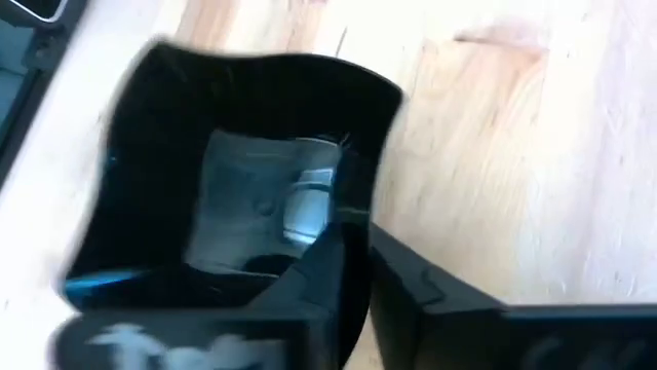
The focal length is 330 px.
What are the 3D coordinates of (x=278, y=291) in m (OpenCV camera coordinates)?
(-0.009, 0.021, 0.063)

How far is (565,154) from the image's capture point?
0.110m

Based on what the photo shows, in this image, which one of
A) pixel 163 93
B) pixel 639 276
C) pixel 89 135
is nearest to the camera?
pixel 639 276

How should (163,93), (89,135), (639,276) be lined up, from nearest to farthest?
1. (639,276)
2. (163,93)
3. (89,135)

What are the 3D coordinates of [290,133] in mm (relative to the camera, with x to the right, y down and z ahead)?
(-14, -19, 126)

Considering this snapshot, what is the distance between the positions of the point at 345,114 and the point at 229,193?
5.3cm

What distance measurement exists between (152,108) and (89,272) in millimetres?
62

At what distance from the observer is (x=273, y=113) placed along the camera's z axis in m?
0.125

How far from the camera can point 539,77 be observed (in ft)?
0.386

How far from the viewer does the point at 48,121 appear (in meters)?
0.170

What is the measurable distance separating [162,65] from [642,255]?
0.555 ft

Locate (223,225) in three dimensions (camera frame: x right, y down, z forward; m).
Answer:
(-0.039, 0.016, 0.126)

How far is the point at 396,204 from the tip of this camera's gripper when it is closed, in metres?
0.020

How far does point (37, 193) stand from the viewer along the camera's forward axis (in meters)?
0.160

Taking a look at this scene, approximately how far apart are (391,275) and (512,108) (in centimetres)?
8.2

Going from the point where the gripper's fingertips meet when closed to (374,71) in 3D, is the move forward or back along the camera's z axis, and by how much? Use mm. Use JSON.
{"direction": "forward", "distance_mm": 24}

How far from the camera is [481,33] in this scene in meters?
0.127

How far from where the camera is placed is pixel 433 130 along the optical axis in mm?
122

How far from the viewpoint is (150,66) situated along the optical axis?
122 millimetres

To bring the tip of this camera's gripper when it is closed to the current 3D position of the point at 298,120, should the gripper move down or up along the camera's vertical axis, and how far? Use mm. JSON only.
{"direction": "up", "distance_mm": 41}

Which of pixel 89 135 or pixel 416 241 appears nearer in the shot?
pixel 416 241

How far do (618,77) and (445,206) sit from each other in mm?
73

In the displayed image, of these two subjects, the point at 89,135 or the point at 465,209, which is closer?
the point at 465,209

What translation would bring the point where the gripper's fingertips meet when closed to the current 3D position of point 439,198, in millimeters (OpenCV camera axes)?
(29, -13, 7)

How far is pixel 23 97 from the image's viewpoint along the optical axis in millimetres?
177

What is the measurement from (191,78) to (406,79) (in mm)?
82

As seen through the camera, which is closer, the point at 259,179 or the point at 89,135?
the point at 259,179
